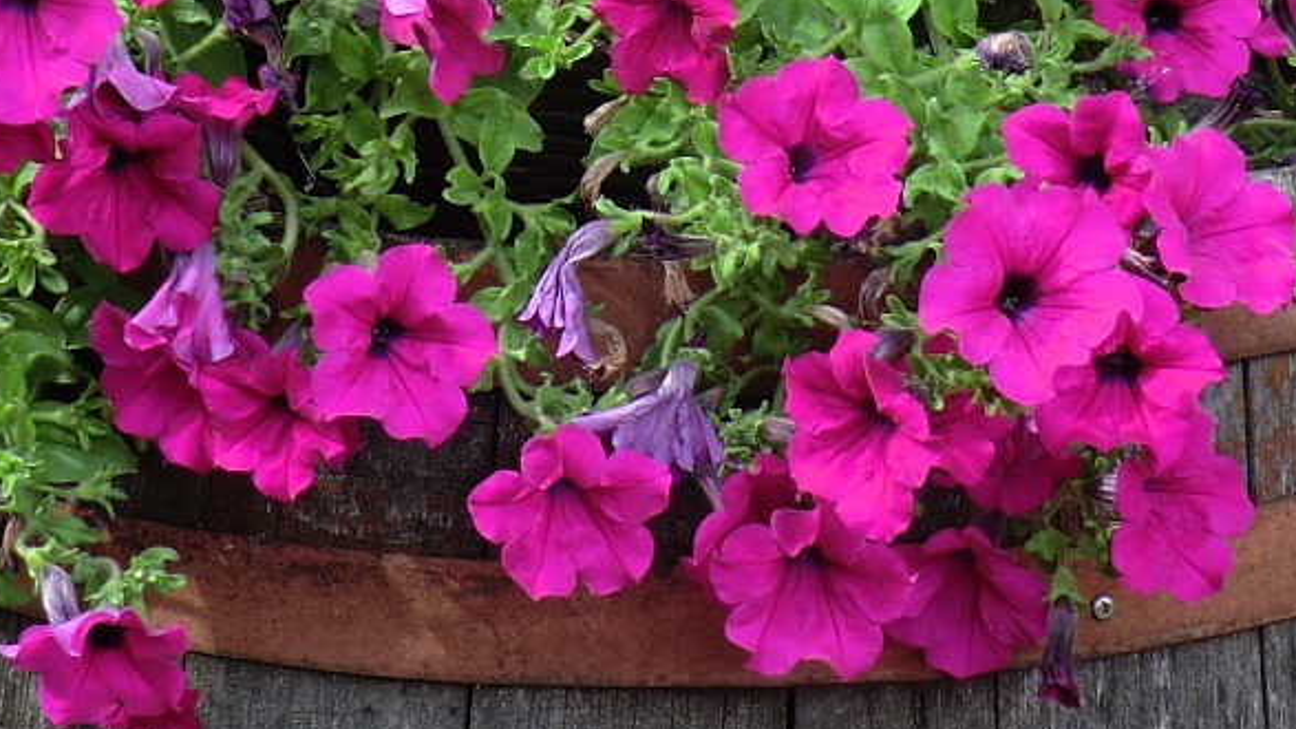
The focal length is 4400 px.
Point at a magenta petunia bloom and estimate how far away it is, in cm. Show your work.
Position in the image: (1027, 283)
Edge pixels: (972, 358), (1093, 197)
Apparent span = sqrt((1093 - 972)**2 + (358 - 197)**2) = 201 px
True span ~ 6.7 cm
Distance = focal length * true span / apparent span = 4400 * 6.7 / 201 = 146.7 cm
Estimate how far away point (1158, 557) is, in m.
1.514
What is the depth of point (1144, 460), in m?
1.511
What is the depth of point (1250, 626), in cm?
158.1
